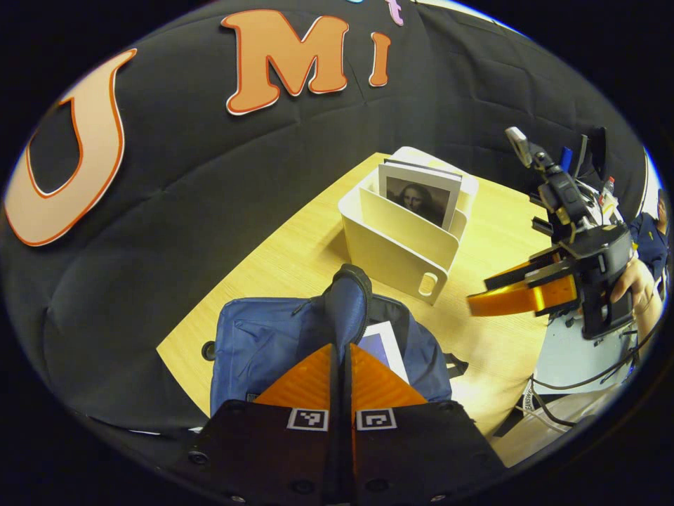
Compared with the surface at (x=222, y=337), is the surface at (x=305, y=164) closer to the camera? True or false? False
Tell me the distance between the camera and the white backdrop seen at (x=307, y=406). Not found
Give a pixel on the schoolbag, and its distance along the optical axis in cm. (x=257, y=344), 33.5 cm
